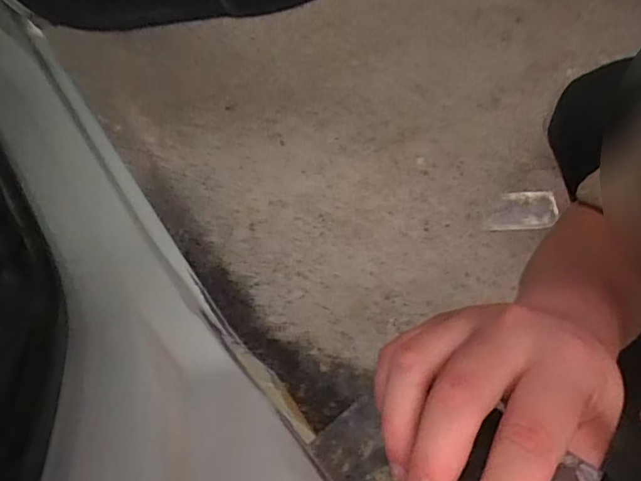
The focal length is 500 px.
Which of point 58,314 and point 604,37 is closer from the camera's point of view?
point 58,314

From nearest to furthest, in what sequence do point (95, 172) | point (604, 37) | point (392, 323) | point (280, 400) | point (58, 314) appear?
point (280, 400) < point (58, 314) < point (95, 172) < point (392, 323) < point (604, 37)

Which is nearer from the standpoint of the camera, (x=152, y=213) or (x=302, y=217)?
(x=152, y=213)

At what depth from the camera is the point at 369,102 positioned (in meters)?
1.014

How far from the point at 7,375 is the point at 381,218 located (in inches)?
26.48

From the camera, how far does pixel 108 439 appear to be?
30.3cm

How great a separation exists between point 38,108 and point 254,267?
40.7 centimetres

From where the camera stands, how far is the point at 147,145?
0.966 meters

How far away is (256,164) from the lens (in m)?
0.958

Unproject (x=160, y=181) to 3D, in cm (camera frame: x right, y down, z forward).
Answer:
(-30.1, -11.0, 93.3)

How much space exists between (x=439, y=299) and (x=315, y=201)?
0.285 metres

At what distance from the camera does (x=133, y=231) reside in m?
0.553

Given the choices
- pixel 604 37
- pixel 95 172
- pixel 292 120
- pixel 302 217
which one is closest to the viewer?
pixel 95 172

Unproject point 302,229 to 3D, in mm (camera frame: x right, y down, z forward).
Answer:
(-32, -20, 899)

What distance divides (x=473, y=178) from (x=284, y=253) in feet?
1.289

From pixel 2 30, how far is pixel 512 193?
0.851 metres

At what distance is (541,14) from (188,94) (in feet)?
2.780

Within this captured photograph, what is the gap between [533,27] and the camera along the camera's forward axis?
46.05 inches

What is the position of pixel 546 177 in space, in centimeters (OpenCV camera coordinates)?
(43.1, -12.0, 94.6)

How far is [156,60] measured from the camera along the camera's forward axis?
101.8 centimetres

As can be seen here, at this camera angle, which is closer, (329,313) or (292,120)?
(329,313)

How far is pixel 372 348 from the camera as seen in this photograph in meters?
0.801

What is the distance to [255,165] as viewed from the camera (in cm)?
95.9
